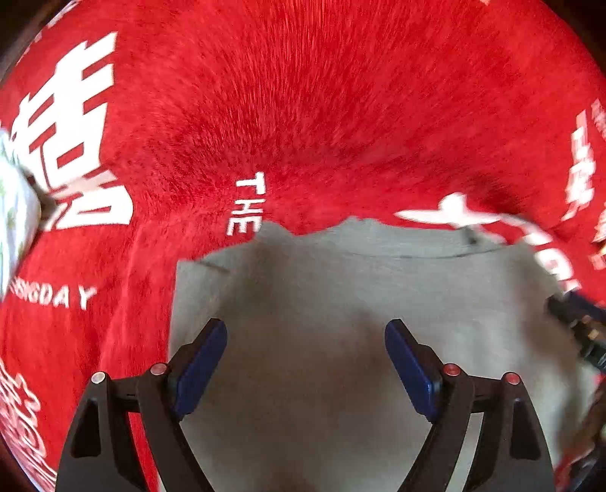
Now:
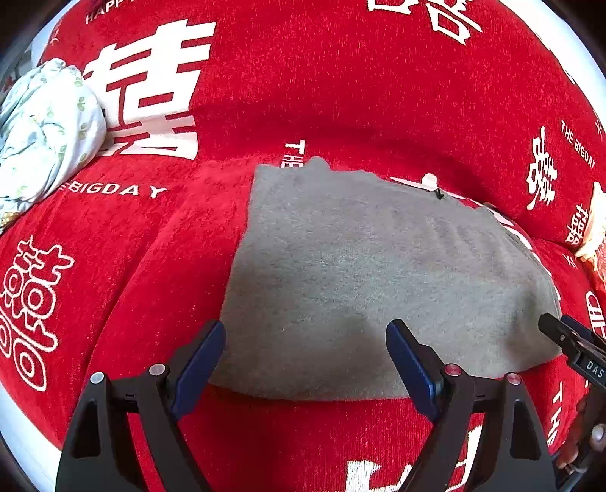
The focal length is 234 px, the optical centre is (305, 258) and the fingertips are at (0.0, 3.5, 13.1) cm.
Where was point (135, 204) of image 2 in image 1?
[67, 321]
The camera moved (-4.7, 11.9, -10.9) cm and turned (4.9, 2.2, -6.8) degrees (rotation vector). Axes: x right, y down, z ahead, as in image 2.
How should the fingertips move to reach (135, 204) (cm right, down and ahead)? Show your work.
Match in image 1: (67, 321)
Lens distortion: too large to triangulate
Depth ~ 24.0 cm
Right of the camera ~ -22.2 cm
Down from the camera ~ -7.1 cm
From the fingertips = (right, down, depth) - fingertips = (-22.2, -7.1, 24.0) - (0.0, 3.5, 13.1) = (-22.2, -10.6, 10.9) cm
Would closing now pinch that exact spot? no
